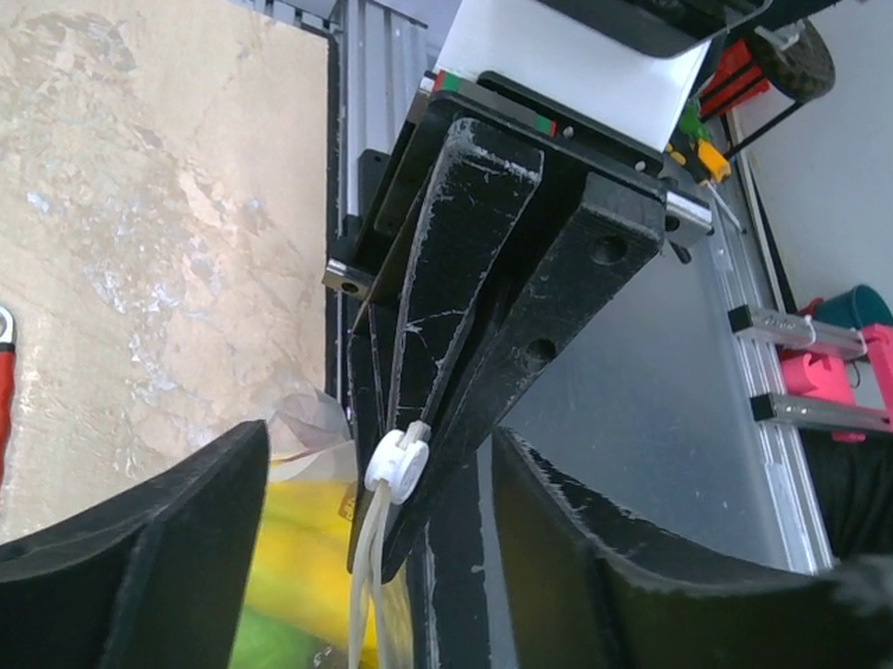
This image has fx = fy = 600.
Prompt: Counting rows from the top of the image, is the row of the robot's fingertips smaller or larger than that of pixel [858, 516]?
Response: smaller

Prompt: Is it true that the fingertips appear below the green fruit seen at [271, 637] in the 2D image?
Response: no

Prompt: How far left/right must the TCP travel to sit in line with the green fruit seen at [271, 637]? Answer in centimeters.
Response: 4.4 cm to the left

